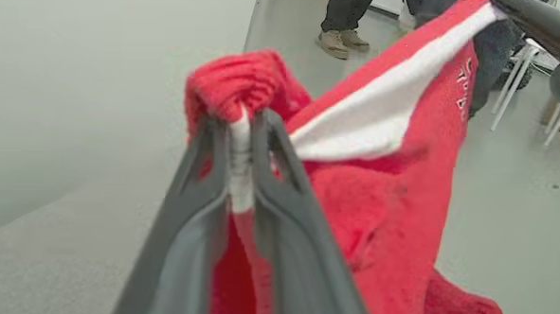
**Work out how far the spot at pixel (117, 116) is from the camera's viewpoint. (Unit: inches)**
Roughly 38 inches.

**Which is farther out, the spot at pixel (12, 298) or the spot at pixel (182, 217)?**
The spot at pixel (12, 298).

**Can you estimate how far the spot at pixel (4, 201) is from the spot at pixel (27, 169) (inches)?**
Roughly 3 inches.

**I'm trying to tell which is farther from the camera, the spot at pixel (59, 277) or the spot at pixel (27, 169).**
The spot at pixel (27, 169).

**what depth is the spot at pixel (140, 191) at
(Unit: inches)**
Roughly 27 inches.

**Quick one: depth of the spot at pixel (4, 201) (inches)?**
Roughly 32 inches.

